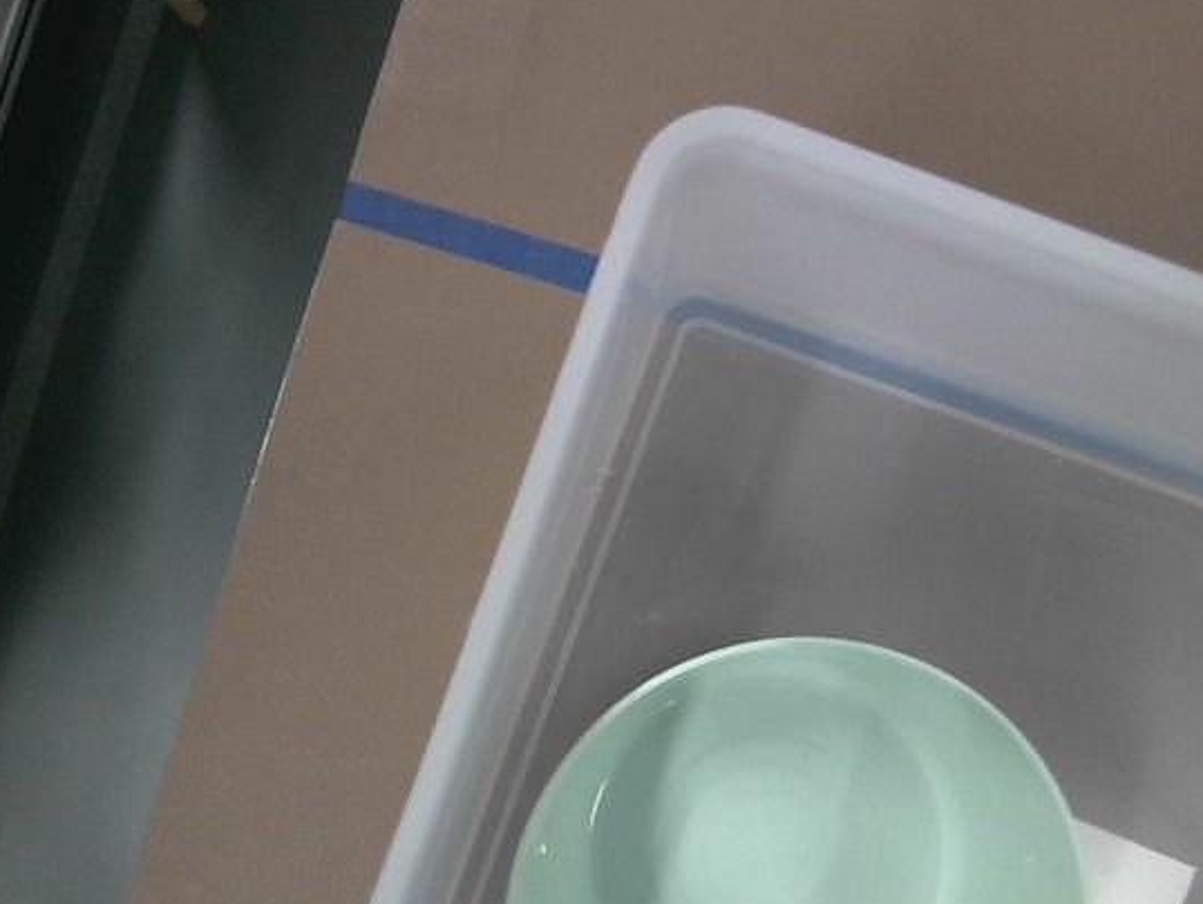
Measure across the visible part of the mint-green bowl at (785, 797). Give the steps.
True size: about 11.7 cm
Edge pixels: (533, 812), (1067, 812)
Apparent size = 1067 - 533 = 534 px
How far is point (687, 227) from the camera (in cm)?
20.2
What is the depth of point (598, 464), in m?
0.256
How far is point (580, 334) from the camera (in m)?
0.156
